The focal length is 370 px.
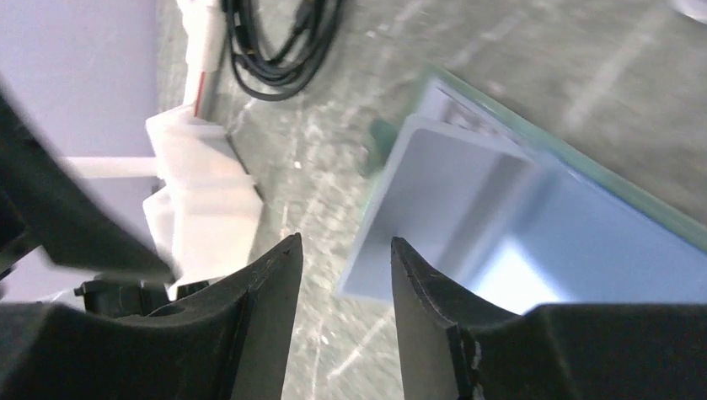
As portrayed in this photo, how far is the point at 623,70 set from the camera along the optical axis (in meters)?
0.123

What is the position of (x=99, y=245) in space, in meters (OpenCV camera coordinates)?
(-0.111, 0.020, 0.160)

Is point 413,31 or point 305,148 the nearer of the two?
point 413,31

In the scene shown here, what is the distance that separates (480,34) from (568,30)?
0.125 feet

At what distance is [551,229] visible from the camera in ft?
0.475

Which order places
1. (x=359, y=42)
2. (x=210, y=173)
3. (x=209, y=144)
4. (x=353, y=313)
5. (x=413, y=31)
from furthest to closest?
1. (x=209, y=144)
2. (x=210, y=173)
3. (x=353, y=313)
4. (x=359, y=42)
5. (x=413, y=31)

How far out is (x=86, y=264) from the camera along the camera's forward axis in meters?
0.167

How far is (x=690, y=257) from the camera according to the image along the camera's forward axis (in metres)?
0.111

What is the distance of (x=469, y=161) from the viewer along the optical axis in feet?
0.453

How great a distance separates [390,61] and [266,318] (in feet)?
0.540

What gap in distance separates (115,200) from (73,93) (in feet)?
0.711

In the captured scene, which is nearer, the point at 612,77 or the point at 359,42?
the point at 612,77

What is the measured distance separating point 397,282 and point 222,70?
377 millimetres

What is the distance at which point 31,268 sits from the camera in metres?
0.668

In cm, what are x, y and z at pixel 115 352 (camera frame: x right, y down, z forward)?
(-2.7, 1.7, 4.2)

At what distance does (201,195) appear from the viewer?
316 mm

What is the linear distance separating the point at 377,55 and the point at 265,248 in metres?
0.224

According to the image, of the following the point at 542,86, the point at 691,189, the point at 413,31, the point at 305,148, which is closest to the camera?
the point at 691,189

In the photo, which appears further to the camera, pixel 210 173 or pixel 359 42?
pixel 210 173

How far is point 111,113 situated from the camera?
0.654 m

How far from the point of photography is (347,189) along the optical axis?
251 mm

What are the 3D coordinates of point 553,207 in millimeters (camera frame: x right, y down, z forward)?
(80, 3, 144)

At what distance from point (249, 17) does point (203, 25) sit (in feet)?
0.205
